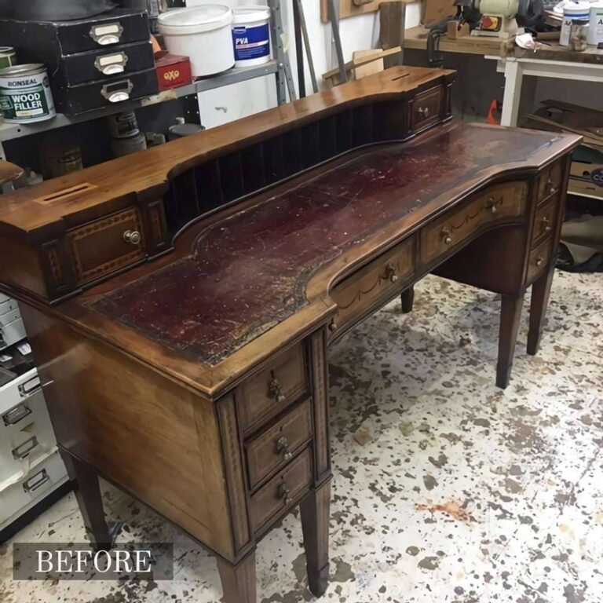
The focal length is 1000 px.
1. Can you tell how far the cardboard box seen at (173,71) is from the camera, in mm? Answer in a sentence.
The cardboard box seen at (173,71) sits 3521mm from the camera.
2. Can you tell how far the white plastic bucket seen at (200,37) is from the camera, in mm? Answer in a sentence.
The white plastic bucket seen at (200,37) sits 3587mm from the camera.
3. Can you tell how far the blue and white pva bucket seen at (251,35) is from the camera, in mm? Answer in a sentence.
The blue and white pva bucket seen at (251,35) sits 3780mm from the camera.
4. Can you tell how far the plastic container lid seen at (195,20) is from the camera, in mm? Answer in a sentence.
The plastic container lid seen at (195,20) sits 3602mm from the camera.
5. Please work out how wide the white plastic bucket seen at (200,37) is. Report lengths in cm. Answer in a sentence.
The white plastic bucket seen at (200,37) is approximately 30.4cm in width.
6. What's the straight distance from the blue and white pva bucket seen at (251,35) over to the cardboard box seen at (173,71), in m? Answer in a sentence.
The distance separating the blue and white pva bucket seen at (251,35) and the cardboard box seen at (173,71) is roughly 0.416m.
